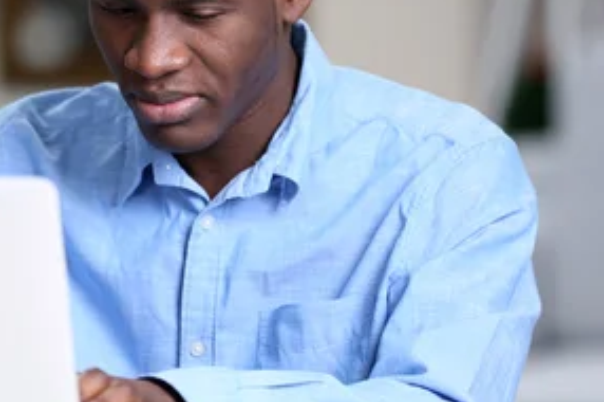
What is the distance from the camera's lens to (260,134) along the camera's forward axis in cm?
357

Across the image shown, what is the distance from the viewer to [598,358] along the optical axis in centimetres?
689

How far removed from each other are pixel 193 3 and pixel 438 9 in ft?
26.7

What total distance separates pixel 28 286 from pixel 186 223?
937 mm

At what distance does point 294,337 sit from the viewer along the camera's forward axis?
3463 millimetres

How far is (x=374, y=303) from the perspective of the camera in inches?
136

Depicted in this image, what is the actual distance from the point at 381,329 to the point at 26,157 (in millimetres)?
471

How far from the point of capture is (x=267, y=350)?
11.4 ft

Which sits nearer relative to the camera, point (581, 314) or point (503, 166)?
point (503, 166)

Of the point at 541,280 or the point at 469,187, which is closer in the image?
the point at 469,187

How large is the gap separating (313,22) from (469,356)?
27.7 ft

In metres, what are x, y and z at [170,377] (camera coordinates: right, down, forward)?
(-0.09, 0.11, 3.00)

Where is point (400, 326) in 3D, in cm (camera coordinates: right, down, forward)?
(7, 9, 330)

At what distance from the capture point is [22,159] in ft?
12.4

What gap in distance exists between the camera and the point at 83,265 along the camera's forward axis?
3.60 m

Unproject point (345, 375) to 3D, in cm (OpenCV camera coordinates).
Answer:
(3, 13, 348)

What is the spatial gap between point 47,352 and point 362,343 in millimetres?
858

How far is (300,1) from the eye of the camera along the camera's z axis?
3.55m

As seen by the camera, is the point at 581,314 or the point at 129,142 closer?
the point at 129,142

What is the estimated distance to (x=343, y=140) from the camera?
11.8 ft

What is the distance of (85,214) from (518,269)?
1.31ft
